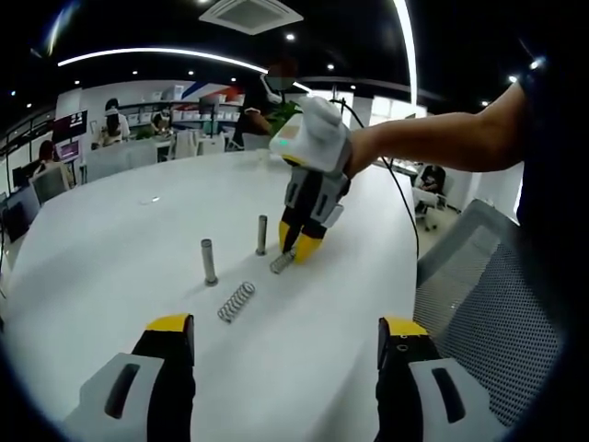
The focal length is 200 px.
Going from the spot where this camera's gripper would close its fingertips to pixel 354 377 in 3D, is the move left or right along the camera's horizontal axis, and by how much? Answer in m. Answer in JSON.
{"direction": "right", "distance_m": 0.054}

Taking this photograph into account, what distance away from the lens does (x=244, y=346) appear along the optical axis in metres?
0.15

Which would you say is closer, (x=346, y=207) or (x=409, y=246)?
(x=409, y=246)

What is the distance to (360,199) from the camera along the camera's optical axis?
1.954ft

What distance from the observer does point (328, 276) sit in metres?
0.26

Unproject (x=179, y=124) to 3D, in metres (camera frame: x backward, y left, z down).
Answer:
(-3.689, 2.683, -2.504)

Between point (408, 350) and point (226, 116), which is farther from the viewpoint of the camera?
point (226, 116)

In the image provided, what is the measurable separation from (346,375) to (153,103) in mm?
5322

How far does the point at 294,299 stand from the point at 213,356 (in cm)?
11.1

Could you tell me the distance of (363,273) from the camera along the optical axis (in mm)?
266

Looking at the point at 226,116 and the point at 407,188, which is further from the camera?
the point at 226,116

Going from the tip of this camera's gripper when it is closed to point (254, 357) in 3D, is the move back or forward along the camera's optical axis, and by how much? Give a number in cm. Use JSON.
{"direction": "forward", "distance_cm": 2.7}

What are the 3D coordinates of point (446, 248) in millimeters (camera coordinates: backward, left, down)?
(-259, -274, 35)

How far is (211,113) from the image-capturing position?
124.55 inches

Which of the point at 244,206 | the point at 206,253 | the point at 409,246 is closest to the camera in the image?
the point at 206,253

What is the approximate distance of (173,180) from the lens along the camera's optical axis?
0.57m

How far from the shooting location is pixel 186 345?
0.227 ft

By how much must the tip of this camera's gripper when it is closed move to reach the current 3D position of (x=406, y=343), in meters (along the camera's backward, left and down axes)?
(0.046, -0.052, -0.003)

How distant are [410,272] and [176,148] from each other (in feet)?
9.46

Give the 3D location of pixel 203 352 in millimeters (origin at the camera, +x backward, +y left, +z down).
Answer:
(-136, 77, 111)

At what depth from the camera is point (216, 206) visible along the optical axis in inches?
16.40

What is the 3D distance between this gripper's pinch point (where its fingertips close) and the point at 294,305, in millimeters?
93

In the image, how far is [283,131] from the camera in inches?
7.19

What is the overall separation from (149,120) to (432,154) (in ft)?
17.06

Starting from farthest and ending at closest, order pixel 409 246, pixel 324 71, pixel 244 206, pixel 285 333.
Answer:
1. pixel 324 71
2. pixel 244 206
3. pixel 409 246
4. pixel 285 333

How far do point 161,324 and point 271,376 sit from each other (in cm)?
10.3

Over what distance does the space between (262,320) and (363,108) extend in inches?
212.31
